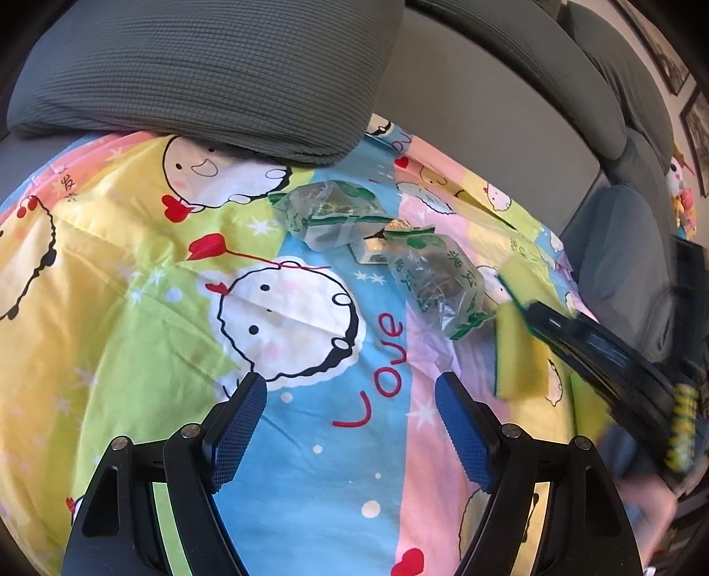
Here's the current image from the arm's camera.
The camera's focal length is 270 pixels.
Prompt: Which is closer to where the photo was taken from, the surface at (345,150) or the surface at (192,374)? Format: JSON
Response: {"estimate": "surface at (192,374)"}

Prompt: the camera and the surface at (569,246) more than 40 cm apart? Format: JSON
Response: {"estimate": true}

Prompt: When you look at this photo, can you tell me which of the two, the surface at (313,161) or the surface at (344,333), is positioned farther away from the camera that took it? Format: JSON
Response: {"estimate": "surface at (313,161)"}

Prompt: From the viewpoint of this shot, is the surface at (425,245) under 40 cm away? Format: JSON
Response: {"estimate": true}

Prompt: how far away is the surface at (130,204) from the camera in this shot
In cm, please. Format: JSON
Response: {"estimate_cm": 16.6}

